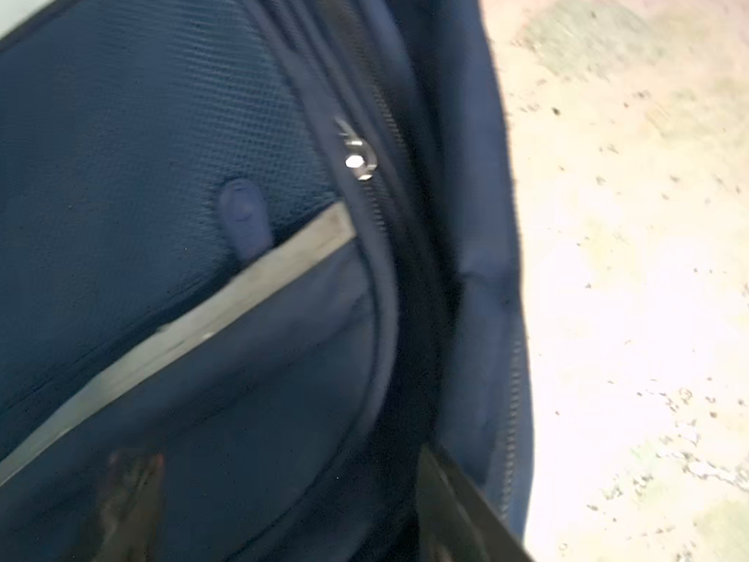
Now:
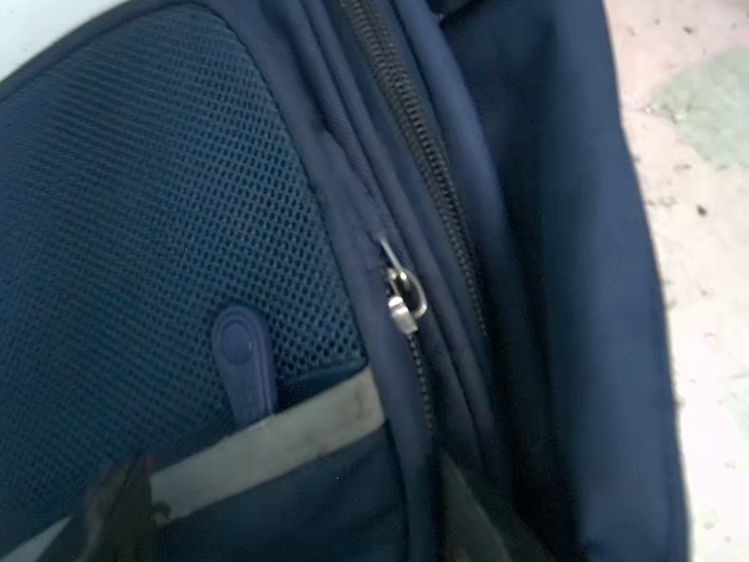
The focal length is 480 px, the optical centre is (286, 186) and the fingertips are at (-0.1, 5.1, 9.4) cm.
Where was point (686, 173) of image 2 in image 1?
[544, 86]
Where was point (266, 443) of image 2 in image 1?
[269, 269]
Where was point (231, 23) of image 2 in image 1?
out of view
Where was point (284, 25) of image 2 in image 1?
out of view
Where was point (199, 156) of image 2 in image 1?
[192, 73]
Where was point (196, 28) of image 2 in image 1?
out of view
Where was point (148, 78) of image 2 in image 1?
[143, 19]
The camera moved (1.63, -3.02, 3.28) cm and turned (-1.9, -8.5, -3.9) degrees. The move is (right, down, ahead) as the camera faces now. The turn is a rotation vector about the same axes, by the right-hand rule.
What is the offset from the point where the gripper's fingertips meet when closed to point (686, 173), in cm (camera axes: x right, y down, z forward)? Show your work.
In image 1: (544, 86)
Lens distortion: small, but non-square pixels can throw off triangulation
Depth: about 13.2 cm
Right of the camera = (x - centre x) * depth / focal length = (686 - 286) * 13.2 / 480 = 11.0 cm
Down from the camera = (y - centre y) * depth / focal length = (173 - 186) * 13.2 / 480 = -0.4 cm
From the fingertips = (right, down, depth) - fingertips = (11.0, -0.4, 13.2) - (-0.1, 5.1, 9.4) = (11.1, -5.5, 3.8) cm
If I closed now, would that point be between the fingertips? no
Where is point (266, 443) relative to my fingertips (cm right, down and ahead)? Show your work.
In image 1: (269, 269)
Lens distortion: small
With the camera's turn undone = (269, 269) rotated by (1.9, 8.5, 3.9) degrees = (335, 254)
Shift in y = 254 - 443 = -189 px
Pixels from centre = 254 - 186 = 68 px
Depth = (focal length * move down - pixels from centre * move ahead) / shift = (480 * (-3.02) - 68 * 3.28) / (-189) = (-1449.6 - 223.04) / (-189) = -1672.64 / (-189) = 8.8 cm
Right of the camera: about -0.4 cm
Down from the camera: about 4.4 cm
From the fingertips = (right, down, depth) - fingertips = (-0.4, 4.4, 8.8) - (-0.1, 5.1, 9.4) = (-0.3, -0.7, -0.6) cm
If I closed now, would that point be between the fingertips? yes
